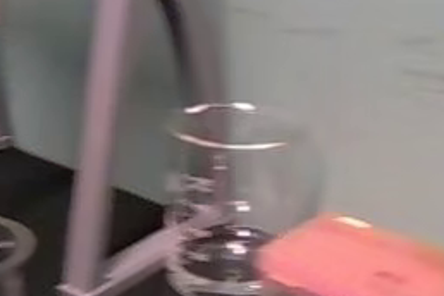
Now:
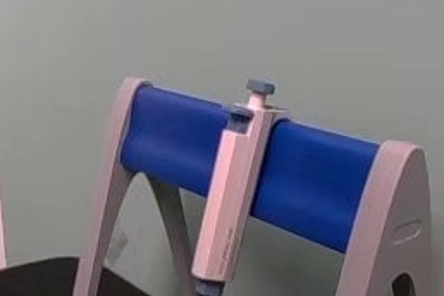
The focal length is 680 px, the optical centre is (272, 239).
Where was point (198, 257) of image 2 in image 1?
out of view
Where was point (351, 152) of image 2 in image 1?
out of view
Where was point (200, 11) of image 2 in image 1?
out of view
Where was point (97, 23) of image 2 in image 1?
out of view
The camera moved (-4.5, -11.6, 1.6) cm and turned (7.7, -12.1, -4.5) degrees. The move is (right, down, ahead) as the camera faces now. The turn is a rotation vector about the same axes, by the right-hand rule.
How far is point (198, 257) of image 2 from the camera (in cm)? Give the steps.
In image 1: out of view, so can't triangulate
Estimated depth: about 46.2 cm
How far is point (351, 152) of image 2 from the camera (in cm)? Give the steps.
In image 1: out of view, so can't triangulate
Estimated depth: about 41.5 cm
